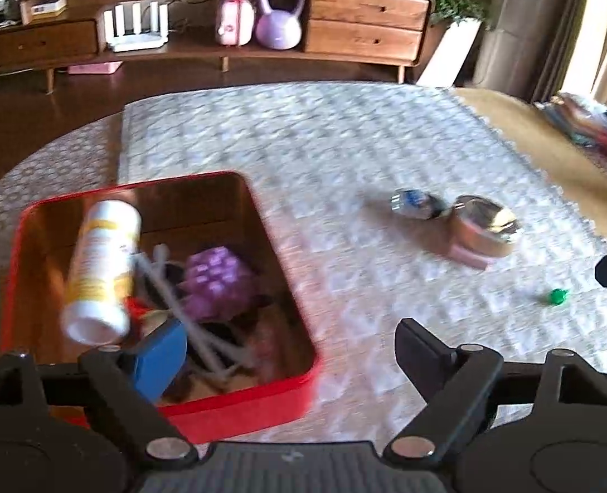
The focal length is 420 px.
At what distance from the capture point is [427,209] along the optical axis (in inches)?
15.89

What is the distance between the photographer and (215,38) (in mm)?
1615

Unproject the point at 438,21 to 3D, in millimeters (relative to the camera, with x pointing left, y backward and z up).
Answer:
(-593, -1553, 965)

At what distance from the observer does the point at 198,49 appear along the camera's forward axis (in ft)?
5.07

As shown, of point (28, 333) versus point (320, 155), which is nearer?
point (28, 333)

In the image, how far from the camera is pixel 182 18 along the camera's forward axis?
1.66m

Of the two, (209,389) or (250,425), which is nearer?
(250,425)

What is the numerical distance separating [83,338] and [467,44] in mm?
2008

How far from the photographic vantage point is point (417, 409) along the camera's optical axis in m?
0.27

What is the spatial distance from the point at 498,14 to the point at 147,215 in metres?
1.98

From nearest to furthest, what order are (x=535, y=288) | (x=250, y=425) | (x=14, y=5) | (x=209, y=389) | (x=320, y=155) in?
(x=250, y=425)
(x=209, y=389)
(x=535, y=288)
(x=320, y=155)
(x=14, y=5)

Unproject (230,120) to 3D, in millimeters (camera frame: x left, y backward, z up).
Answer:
(89, -492, 154)

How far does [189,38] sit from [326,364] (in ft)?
5.62

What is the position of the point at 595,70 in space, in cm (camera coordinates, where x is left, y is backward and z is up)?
(-136.1, -145.3, 78.9)

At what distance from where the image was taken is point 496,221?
0.38m

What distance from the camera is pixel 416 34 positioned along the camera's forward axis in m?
1.60

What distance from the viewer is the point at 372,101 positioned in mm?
593

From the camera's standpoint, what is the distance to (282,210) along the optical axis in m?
0.40

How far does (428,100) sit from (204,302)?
524 millimetres

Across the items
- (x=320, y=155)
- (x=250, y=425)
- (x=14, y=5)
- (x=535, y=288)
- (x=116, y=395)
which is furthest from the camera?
(x=14, y=5)

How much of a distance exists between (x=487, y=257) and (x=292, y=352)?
0.22 meters

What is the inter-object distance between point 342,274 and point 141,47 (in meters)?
1.59

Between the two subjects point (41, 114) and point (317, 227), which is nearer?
point (317, 227)
